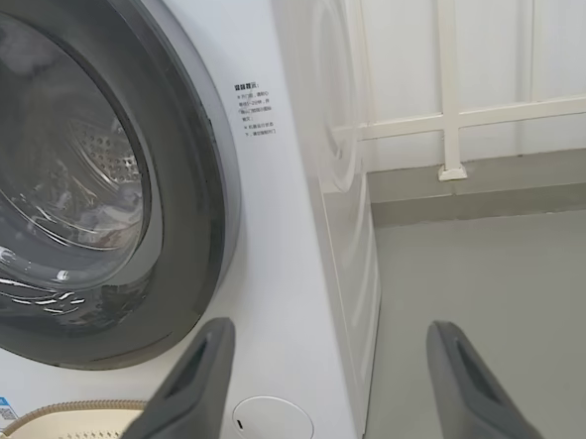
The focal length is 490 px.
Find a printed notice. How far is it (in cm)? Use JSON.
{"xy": [252, 97], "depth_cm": 41.3}
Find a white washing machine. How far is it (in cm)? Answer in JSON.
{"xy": [169, 144], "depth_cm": 40.3}
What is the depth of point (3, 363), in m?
0.638
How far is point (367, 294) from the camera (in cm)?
72.7
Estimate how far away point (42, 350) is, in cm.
56.1
